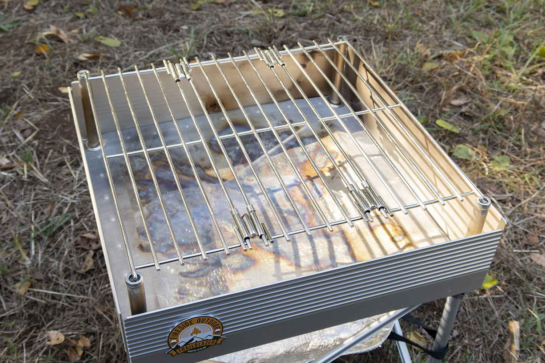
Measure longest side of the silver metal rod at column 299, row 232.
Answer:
28.4 cm.
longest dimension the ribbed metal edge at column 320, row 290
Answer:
I'd guess 31.5 cm.
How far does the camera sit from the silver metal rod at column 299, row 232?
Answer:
Estimated at 63.3 cm.
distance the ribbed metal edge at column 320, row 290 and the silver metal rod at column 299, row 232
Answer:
It's about 5.3 cm.
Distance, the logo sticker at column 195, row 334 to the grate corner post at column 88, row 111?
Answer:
Close to 31.0 cm.
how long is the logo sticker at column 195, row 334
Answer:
I'd guess 4.7 cm.
